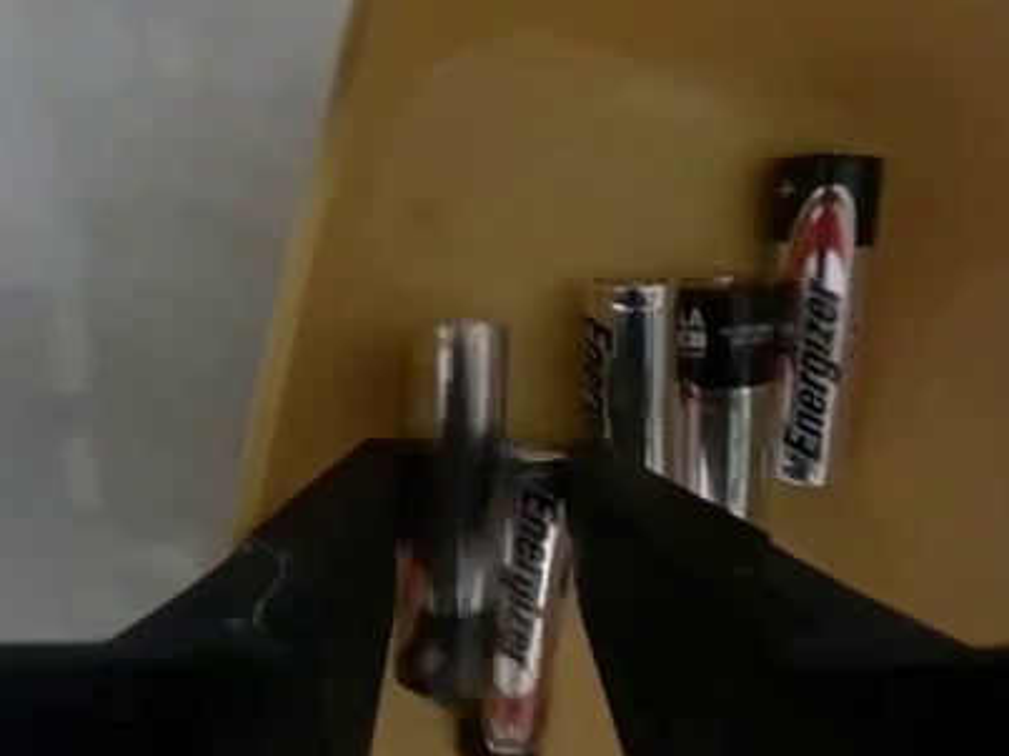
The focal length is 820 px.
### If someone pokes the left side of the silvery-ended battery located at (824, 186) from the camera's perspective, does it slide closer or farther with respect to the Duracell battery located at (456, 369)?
farther

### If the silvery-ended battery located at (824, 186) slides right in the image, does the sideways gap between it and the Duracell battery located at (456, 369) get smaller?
no

